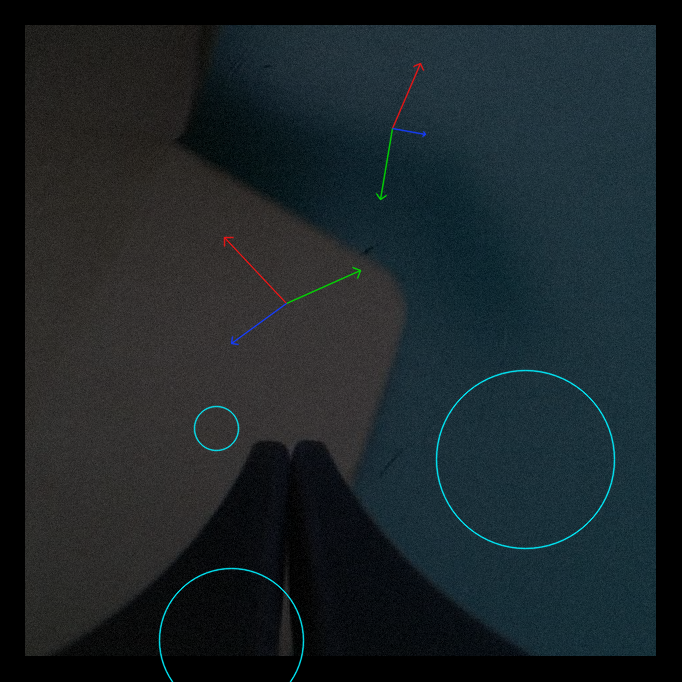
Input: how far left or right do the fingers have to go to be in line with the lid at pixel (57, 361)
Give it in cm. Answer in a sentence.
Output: Centering the tool tip on the lid at pixel (57, 361) calls for a sideways translation of 8.1 centimeters to the left.
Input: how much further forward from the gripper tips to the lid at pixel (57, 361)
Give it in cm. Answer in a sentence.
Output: Depth-wise, along the approach, the lid at pixel (57, 361) lies in front of the fingers by 11.2 centimeters.
